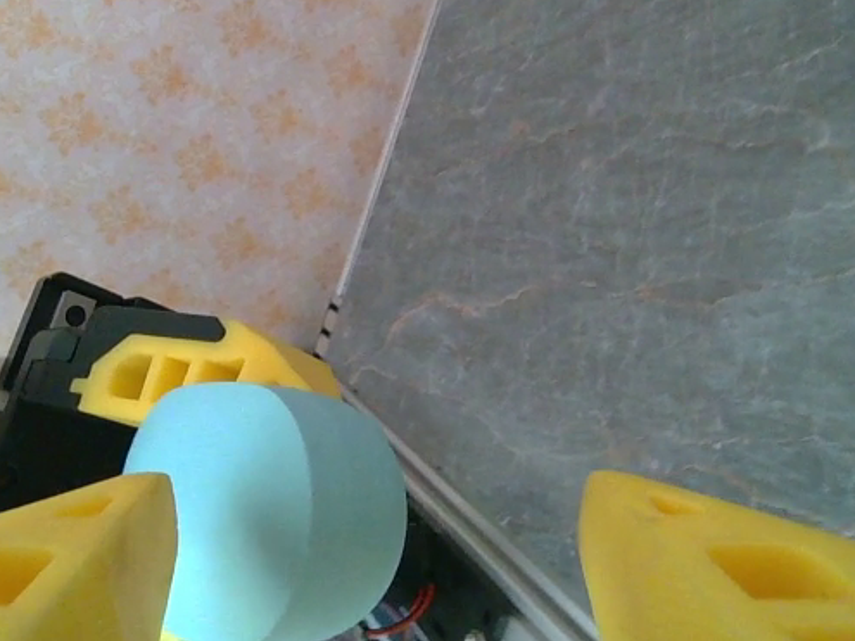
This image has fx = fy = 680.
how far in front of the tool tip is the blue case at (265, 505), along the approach I'd say 1.0 cm.
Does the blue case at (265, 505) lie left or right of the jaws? I'd say left.
